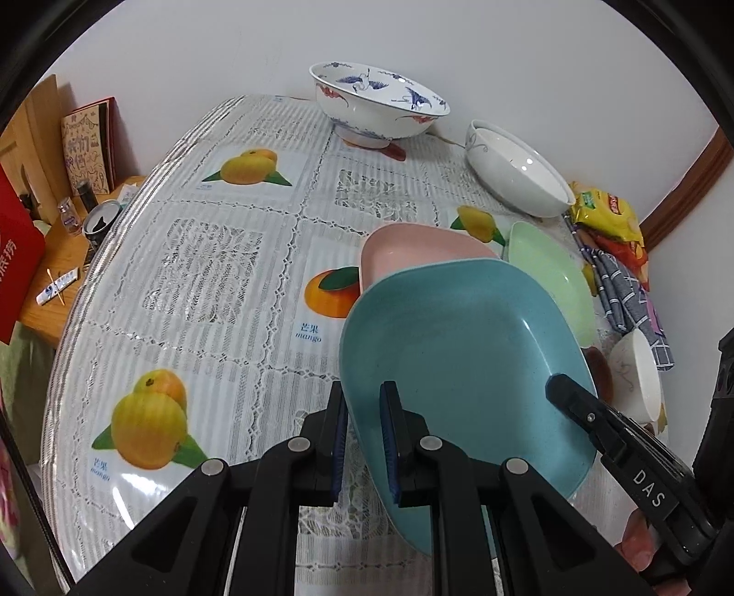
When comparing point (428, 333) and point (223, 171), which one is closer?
point (428, 333)

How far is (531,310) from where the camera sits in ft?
0.51

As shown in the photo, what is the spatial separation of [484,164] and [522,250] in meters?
0.12

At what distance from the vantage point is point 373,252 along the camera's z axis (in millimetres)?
205

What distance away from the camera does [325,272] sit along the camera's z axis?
0.20 metres

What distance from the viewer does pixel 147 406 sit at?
0.13 m

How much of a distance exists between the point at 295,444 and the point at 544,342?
0.16 metres

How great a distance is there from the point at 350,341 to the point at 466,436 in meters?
0.08

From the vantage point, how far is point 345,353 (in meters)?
0.13

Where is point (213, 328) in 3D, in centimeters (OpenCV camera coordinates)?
(-9.6, 0.6, 16.4)

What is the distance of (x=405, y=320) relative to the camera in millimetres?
150

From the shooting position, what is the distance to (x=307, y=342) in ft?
0.58

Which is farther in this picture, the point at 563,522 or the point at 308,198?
the point at 308,198

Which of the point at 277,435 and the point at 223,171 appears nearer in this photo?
the point at 277,435

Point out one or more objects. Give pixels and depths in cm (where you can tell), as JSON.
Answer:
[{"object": "green plate", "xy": [550, 280], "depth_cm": 29.4}, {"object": "teal square plate", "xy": [464, 339], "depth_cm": 15.5}, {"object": "can", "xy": [99, 223]}, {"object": "pink plate", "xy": [413, 252], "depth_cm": 22.2}]

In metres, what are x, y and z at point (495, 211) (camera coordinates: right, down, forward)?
(0.173, -0.140, 0.320)

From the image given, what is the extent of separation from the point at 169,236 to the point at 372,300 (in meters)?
0.17

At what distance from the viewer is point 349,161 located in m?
0.28
